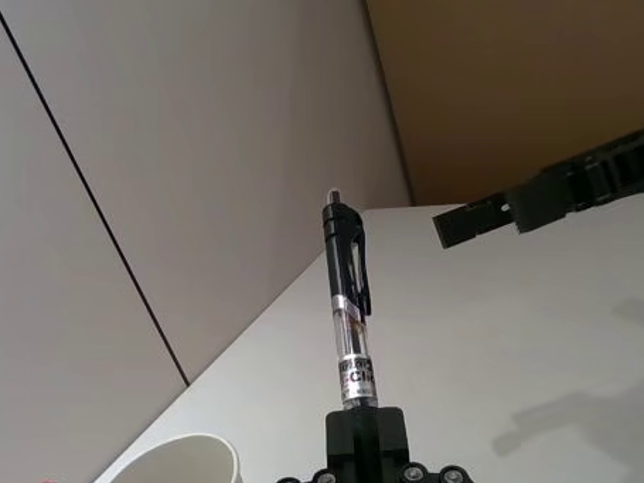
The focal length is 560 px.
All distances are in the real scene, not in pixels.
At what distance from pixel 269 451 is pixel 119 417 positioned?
163 millimetres

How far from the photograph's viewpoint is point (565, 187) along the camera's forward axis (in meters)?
0.215

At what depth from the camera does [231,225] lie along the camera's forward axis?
0.666m

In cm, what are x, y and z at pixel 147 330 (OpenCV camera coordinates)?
(-17.6, 9.0, 57.0)

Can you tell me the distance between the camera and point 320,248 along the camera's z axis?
81.4 cm

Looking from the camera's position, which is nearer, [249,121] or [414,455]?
[414,455]

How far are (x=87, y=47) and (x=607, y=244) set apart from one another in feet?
1.928

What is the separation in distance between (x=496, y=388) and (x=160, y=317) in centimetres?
33.8

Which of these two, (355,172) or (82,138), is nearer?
(82,138)

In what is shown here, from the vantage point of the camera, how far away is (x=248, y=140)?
0.689 m

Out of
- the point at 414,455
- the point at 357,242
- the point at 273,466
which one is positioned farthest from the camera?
the point at 273,466

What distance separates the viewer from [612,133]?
766mm

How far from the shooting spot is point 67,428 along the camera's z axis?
0.499m

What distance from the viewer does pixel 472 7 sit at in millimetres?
786

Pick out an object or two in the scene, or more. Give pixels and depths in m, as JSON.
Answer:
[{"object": "pen", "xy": [347, 325], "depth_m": 0.188}]

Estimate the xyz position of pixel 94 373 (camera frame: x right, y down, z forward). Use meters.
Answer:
(-0.210, 0.121, 0.521)

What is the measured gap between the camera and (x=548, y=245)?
0.664 m

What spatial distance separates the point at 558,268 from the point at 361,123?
412 mm
